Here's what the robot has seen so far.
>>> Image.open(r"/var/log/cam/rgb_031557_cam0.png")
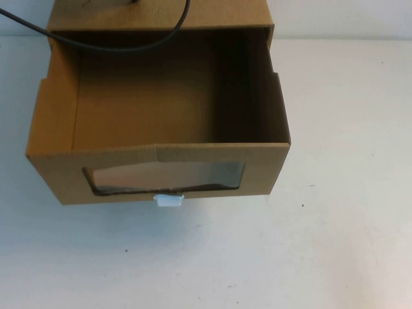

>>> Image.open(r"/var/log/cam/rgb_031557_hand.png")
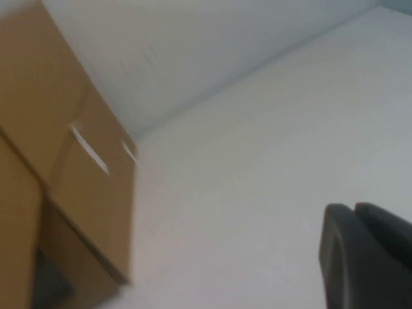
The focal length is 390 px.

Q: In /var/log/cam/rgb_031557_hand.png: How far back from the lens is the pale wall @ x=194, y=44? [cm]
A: 70.9 centimetres
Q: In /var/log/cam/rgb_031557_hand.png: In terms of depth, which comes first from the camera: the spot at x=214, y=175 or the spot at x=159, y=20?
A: The spot at x=214, y=175
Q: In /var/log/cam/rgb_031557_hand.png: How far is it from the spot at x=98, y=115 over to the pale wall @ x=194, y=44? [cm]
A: 22.6 centimetres
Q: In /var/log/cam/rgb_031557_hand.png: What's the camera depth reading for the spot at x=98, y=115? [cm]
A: 61.1 centimetres
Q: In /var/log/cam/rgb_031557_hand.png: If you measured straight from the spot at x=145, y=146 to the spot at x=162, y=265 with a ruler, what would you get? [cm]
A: 32.8 centimetres
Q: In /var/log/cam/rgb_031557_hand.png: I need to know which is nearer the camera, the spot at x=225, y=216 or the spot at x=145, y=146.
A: The spot at x=225, y=216
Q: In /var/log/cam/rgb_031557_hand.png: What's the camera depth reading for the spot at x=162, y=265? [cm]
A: 45.2 centimetres
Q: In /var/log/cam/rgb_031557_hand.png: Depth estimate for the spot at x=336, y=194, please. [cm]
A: 38.7 centimetres
